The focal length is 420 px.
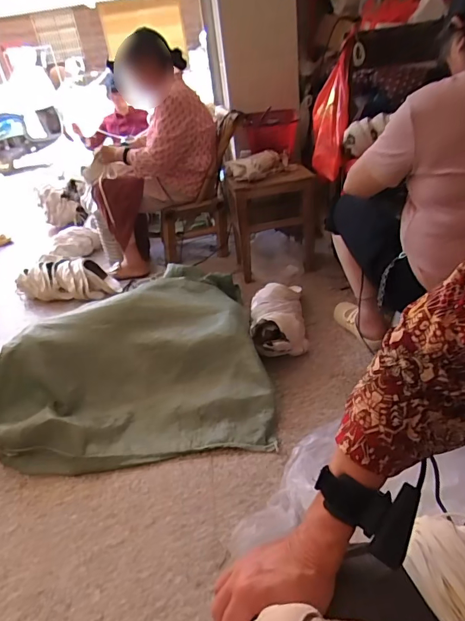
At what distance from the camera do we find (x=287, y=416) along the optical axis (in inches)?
44.59

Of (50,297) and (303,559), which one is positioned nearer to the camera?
(303,559)

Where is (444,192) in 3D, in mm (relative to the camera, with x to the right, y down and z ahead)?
(434, -240, 853)

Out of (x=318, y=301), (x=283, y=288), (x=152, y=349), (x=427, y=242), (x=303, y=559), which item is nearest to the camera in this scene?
(x=303, y=559)

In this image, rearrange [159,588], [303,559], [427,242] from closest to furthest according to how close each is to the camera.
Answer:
[303,559], [159,588], [427,242]

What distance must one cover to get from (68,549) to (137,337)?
558mm

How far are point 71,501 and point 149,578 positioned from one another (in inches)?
11.12

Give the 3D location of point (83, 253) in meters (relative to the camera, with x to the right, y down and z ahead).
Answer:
(-0.749, -0.285, 2.096)

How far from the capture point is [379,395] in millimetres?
368

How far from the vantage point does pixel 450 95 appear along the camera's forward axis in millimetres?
817

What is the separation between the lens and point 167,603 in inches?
31.04

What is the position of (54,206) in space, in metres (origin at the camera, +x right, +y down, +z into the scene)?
(-1.051, -0.611, 2.465)

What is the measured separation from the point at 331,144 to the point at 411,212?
0.65 meters

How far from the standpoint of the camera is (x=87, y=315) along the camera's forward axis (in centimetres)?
126.6

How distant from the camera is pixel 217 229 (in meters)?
1.88

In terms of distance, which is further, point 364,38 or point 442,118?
point 364,38

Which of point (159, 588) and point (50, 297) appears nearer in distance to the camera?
point (159, 588)

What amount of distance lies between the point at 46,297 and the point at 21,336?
25.97 inches

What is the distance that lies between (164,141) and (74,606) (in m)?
1.52

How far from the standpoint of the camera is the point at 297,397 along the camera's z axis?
46.64 inches

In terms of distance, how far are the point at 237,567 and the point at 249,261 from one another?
1.45 m

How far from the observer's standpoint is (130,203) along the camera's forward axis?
1.75m

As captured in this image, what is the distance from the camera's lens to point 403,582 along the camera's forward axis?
14.50 inches
